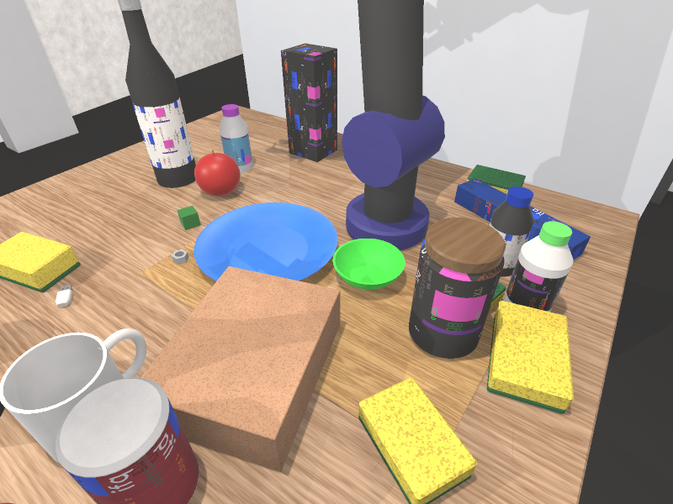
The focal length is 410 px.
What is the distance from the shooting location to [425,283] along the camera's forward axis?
41.1 cm

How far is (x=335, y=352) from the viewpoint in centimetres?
46.5

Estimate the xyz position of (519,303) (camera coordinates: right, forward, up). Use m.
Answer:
(0.222, 0.497, -0.063)

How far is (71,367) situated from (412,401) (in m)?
0.329

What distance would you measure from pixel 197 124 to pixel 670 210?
80.25 inches

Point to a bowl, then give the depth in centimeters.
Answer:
(368, 263), 58.1 centimeters

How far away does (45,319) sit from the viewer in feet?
1.667

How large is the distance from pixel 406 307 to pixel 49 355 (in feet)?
1.253

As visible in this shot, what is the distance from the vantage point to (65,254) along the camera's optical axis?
561mm

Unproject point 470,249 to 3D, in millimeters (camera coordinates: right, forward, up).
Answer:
(126, 384, 3)

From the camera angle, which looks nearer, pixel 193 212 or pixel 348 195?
pixel 193 212

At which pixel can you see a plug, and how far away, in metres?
[64,296], 0.527 metres

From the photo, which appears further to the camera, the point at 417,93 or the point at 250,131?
the point at 250,131

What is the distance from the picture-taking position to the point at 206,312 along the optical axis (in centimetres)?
43.4

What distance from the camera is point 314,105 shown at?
768 mm

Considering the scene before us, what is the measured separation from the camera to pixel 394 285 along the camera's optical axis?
552 mm

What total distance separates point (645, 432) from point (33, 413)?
1.300 metres

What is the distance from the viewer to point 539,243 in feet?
1.502

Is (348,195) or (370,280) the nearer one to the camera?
(370,280)

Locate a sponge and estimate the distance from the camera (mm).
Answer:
(415, 442), 356 mm

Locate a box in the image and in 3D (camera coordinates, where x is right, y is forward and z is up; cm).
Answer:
[310,100], at (-4.8, 76.7, 28.4)
